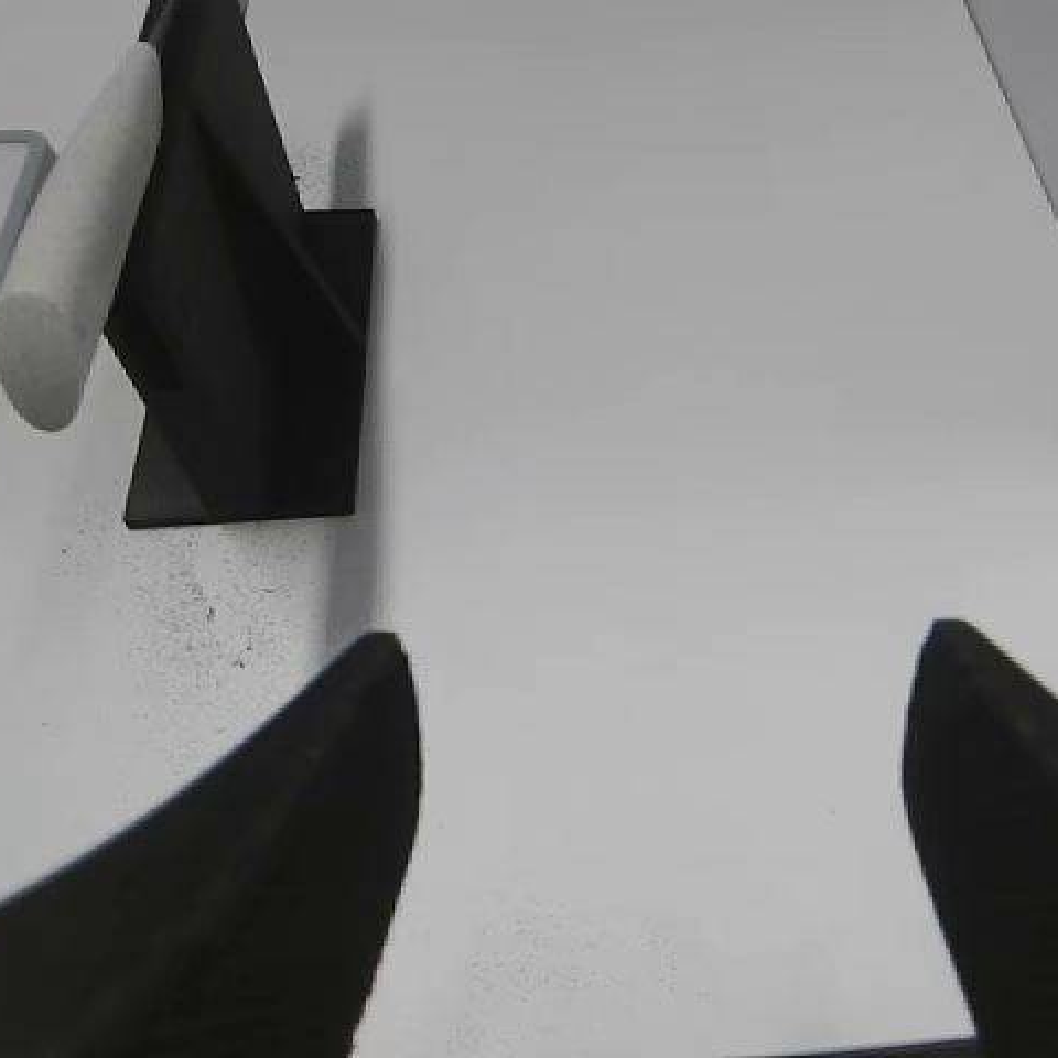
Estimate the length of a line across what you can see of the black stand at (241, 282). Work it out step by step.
Real size: about 17.1 cm
Edges: (222, 521), (258, 71)
Apparent size = sqrt((258 - 222)^2 + (521 - 71)^2) = 451 px
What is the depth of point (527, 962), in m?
0.31
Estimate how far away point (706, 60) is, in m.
0.54
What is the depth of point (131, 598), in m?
0.37
